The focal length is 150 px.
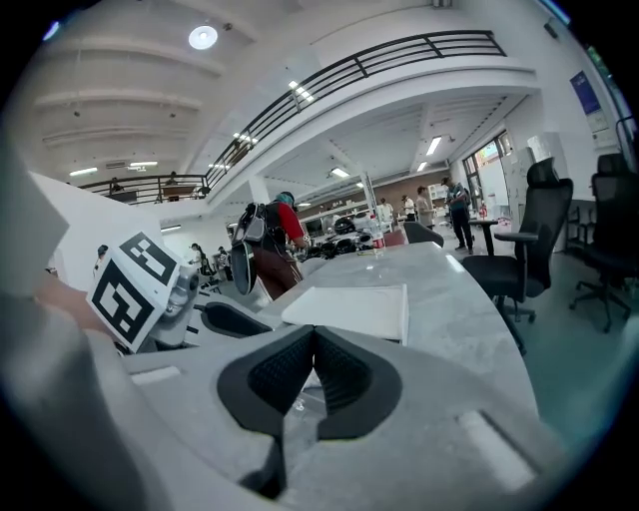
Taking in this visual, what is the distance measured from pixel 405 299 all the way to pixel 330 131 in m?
2.589

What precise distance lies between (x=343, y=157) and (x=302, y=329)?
13.431 ft

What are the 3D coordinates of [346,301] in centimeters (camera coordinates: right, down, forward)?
(6.2, 10.6, 30.9)

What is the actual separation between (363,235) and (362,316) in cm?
206.6

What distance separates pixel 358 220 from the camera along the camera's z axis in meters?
2.183

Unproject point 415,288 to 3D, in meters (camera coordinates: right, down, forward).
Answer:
(0.288, 0.108, 0.392)

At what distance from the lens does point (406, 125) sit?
2.233 m

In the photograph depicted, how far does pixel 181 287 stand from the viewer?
121mm

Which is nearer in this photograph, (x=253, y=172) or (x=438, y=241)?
(x=438, y=241)

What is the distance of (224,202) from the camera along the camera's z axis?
3.787 m

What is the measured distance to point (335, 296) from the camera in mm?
344

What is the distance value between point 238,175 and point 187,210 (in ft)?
7.645

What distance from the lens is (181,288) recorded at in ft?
0.396

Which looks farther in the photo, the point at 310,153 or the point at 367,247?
the point at 310,153

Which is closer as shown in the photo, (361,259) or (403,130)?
(361,259)

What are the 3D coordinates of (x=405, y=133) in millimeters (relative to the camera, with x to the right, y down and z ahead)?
(1948, -2644, 2537)

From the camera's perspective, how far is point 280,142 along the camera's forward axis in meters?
2.277

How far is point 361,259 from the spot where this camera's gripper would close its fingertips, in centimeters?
76.3

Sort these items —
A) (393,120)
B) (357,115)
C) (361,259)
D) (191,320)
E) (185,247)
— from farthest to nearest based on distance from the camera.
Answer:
(185,247) > (393,120) > (357,115) > (361,259) > (191,320)

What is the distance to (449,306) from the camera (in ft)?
0.883

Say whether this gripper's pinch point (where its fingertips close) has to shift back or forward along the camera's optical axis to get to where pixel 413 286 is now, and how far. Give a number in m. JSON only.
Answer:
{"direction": "forward", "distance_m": 0.299}

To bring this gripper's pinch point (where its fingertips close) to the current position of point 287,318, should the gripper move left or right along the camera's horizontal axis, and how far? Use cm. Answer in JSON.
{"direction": "left", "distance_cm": 5.9}

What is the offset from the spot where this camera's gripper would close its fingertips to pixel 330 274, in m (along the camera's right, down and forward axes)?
(0.071, 0.058, 0.627)

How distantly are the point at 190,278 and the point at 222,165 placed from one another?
5177mm

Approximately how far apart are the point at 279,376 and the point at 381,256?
0.801m

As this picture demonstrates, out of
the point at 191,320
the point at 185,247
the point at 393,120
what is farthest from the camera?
the point at 185,247

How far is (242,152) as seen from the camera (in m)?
3.129
